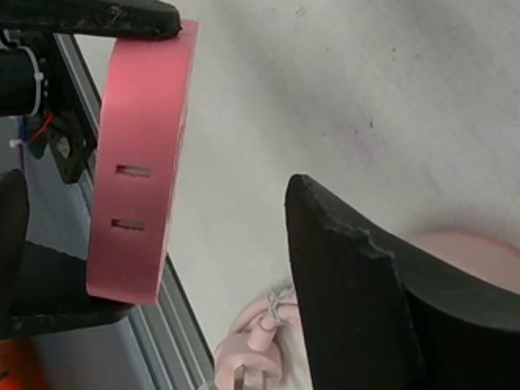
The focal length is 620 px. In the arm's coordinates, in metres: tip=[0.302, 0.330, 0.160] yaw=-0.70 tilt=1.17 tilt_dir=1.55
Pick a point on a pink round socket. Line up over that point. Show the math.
Pink round socket: at (144, 101)
Going straight down, the gripper lands at: (481, 144)
Gap right in the picture ≈ 0.018 m, after correcting for the viewing angle (in raw pixels, the point is left of the landing spot)
Gap up in the picture ≈ 0.022 m
Picture right, in the arm's axes = (cos(yaw), sin(yaw)) = (cos(-0.70), sin(-0.70)) = (0.765, -0.644)
Picture up, in the arm's axes = (-sin(yaw), cos(yaw)) = (0.644, 0.765)
Move = gap right * picture right + gap up * picture up = 0.018 * (0.765, -0.644) + 0.022 * (0.644, 0.765) = (0.028, 0.005) m
Goal = tip + move = (0.302, 0.330) + (0.028, 0.005) = (0.330, 0.335) m
Length of the move = sqrt(0.028^2 + 0.005^2) = 0.028 m
Already lined up (within 0.02 m)? 0.028 >= 0.02, so no
